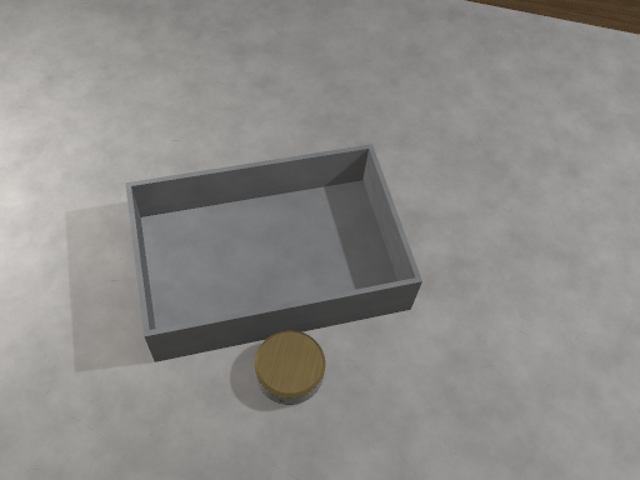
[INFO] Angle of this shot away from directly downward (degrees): 31°
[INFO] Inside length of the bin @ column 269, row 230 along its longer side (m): 0.319 m
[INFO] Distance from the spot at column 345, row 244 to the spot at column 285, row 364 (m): 0.203 m
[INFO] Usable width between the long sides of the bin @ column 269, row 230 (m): 0.204 m
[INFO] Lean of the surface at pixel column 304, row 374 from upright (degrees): 90°
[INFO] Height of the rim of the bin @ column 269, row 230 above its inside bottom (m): 0.073 m
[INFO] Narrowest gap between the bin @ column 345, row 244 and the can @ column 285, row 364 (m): 0.006 m
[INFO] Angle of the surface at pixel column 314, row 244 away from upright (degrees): 90°
